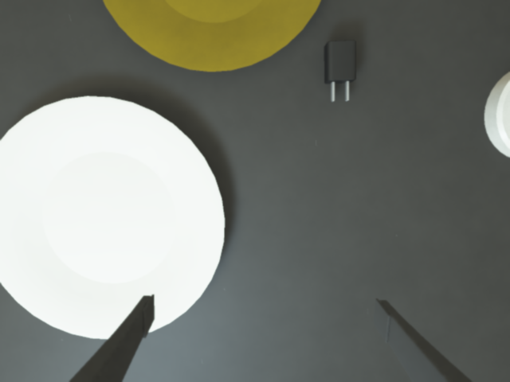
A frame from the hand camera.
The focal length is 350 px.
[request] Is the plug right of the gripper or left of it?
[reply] The plug? right.
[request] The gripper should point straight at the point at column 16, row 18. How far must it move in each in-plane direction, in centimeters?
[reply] 21.9 cm to the left and 17.8 cm up, roughly.
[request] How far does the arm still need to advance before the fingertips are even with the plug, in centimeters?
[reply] I'd say 17.1 cm.
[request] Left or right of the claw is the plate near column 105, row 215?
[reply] I'm going with left.
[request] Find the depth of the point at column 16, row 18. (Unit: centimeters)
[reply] Looks like 32.3 cm.
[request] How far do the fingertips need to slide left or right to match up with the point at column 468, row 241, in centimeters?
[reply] Roughly 20.9 cm to the right for the point at column 468, row 241.
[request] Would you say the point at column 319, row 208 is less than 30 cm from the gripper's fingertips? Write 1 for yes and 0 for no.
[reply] 1
